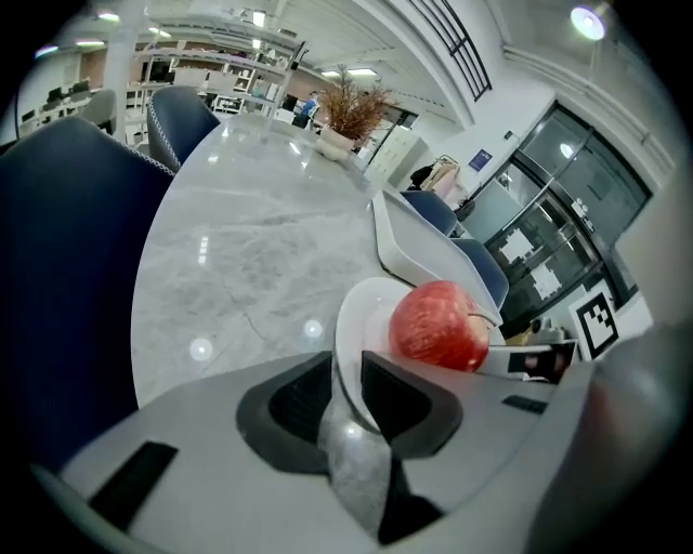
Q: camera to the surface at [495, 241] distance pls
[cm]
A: 248.0
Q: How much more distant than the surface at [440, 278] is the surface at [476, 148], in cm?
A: 196.3
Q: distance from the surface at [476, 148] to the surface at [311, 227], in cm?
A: 403.5
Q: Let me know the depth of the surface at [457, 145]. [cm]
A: 245.3
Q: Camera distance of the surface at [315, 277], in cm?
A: 14.6
